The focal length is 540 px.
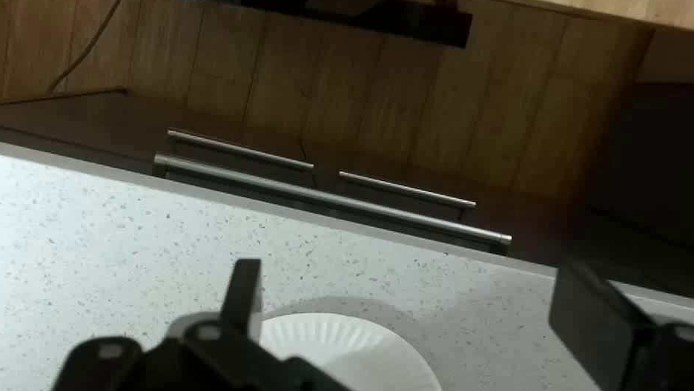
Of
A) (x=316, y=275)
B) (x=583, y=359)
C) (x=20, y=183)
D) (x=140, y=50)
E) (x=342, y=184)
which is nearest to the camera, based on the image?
(x=583, y=359)

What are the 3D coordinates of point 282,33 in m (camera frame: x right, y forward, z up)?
(-0.144, 1.202, 0.354)

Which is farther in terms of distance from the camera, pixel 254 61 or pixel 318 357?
pixel 254 61

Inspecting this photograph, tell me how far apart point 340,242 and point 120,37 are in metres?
0.999

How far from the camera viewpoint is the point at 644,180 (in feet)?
3.693

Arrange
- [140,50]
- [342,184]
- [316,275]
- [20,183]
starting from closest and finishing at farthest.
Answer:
[20,183]
[316,275]
[342,184]
[140,50]

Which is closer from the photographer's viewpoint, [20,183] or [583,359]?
[583,359]

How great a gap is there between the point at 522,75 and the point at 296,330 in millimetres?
1057

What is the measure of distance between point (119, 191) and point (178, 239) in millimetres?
49

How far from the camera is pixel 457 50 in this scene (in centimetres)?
125.6

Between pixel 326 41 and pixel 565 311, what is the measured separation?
3.700 feet

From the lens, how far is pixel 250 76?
1.211m

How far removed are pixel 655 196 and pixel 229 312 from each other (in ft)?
3.703

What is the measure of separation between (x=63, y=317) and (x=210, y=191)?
136mm

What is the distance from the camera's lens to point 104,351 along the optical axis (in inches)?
3.97

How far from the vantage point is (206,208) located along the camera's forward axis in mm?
358

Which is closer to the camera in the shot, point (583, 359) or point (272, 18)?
point (583, 359)

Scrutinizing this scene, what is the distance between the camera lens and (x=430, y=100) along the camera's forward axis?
4.170 ft

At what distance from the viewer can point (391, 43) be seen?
123.5 cm

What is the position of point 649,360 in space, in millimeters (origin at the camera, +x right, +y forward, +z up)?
(56, 105, -31)

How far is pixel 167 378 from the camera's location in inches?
4.20

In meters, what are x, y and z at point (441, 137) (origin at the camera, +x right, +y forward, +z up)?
(0.216, 1.290, 0.133)

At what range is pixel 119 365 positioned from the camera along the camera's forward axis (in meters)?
0.099
